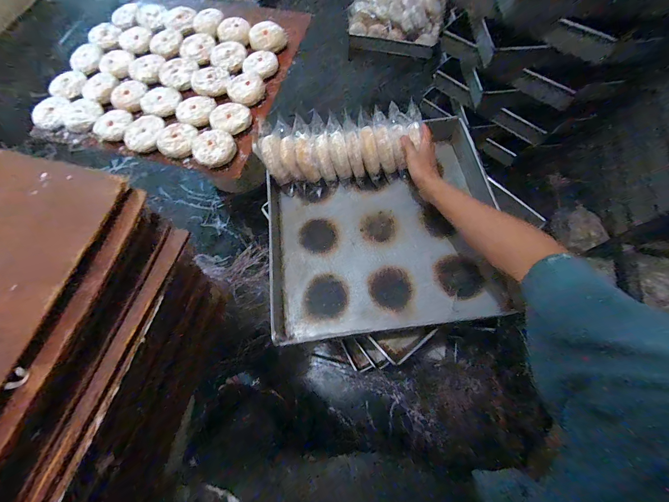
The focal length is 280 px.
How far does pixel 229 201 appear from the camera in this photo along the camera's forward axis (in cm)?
104.0

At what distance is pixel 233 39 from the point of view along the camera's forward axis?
0.740m

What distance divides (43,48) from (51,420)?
2.262 meters

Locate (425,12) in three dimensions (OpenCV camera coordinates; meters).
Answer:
(0.378, -0.991, 1.166)

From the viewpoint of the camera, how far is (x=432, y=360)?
793mm

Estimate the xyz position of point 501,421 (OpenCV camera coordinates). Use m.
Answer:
(0.418, 0.429, 0.705)

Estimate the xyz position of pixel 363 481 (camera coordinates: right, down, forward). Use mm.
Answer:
(72, 566, 691)

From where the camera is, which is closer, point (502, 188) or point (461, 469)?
point (502, 188)

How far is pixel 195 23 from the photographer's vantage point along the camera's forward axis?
763 mm

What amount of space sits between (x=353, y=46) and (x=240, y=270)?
1.177 metres

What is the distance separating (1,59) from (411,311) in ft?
7.641

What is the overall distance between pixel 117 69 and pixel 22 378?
83.8cm

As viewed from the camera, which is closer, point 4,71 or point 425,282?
point 425,282

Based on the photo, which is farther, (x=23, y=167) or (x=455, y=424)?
(x=455, y=424)

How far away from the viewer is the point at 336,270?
53.0cm

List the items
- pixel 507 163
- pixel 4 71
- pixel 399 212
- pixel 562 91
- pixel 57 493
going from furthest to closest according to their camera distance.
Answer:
pixel 4 71 → pixel 507 163 → pixel 562 91 → pixel 399 212 → pixel 57 493

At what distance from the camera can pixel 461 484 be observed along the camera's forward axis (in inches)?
26.65

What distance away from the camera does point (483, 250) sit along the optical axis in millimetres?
439

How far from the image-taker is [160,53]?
736 mm

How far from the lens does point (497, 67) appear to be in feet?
2.496

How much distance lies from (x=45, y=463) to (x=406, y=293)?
46.0cm

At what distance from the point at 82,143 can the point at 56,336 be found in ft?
2.319

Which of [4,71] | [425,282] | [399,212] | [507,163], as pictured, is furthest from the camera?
[4,71]
